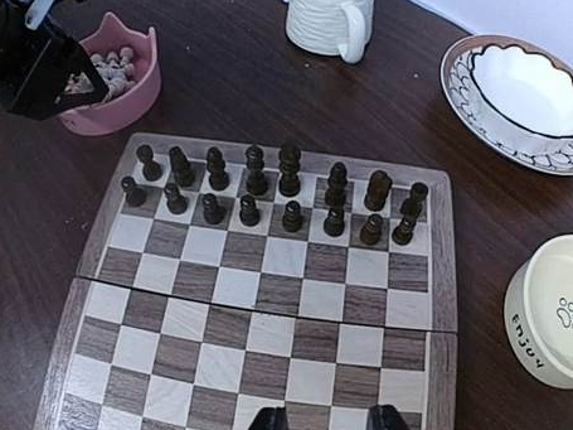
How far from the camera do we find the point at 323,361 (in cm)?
27.6

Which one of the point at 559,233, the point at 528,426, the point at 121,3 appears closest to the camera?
the point at 528,426

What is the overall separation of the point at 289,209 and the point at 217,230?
2.37 inches

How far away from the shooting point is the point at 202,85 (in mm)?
439

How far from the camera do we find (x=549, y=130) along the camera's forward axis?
39.0 cm

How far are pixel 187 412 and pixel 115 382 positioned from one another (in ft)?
0.180

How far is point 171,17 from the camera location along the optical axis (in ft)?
1.658

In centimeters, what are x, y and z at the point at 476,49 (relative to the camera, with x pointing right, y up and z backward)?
(21.5, 18.8, -42.8)

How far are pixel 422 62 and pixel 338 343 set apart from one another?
1.135 feet

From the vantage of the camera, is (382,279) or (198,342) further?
(382,279)

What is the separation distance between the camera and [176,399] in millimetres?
262

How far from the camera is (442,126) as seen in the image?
41.2 cm

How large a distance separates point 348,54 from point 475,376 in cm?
33.1

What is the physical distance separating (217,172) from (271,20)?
274 millimetres

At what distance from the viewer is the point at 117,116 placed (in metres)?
0.392

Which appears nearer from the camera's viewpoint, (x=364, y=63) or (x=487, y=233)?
(x=487, y=233)

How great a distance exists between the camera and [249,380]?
26.9 cm

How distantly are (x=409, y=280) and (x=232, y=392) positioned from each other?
0.149 meters

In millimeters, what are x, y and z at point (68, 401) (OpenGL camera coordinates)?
(-155, -131, -257)

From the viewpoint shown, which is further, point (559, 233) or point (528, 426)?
point (559, 233)

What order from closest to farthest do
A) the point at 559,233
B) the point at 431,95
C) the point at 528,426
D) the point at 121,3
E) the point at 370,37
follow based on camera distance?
1. the point at 528,426
2. the point at 559,233
3. the point at 431,95
4. the point at 370,37
5. the point at 121,3

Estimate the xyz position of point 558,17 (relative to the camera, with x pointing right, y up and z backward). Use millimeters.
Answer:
(328, 240, -407)

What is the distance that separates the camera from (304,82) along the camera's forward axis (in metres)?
0.441
